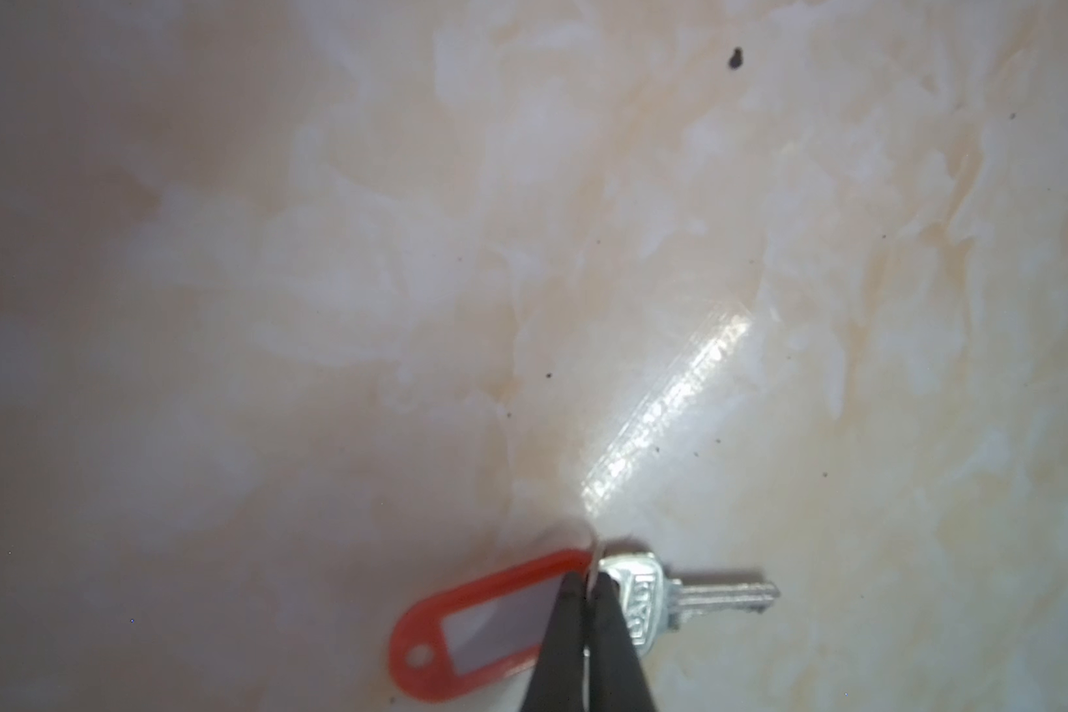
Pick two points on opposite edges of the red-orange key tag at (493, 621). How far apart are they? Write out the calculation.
Physical span ≈ 2.3 cm
Opposite edges: (479, 579), (512, 674)
Apparent span = √((512 - 479)² + (674 - 579)²) = 101 px
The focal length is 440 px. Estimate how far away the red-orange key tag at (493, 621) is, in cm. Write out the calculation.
Depth = focal length × physical span / apparent span = 440 × 2.3 / 101 = 10.0 cm
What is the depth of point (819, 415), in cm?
11.4
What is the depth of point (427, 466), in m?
0.090
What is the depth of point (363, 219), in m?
0.081
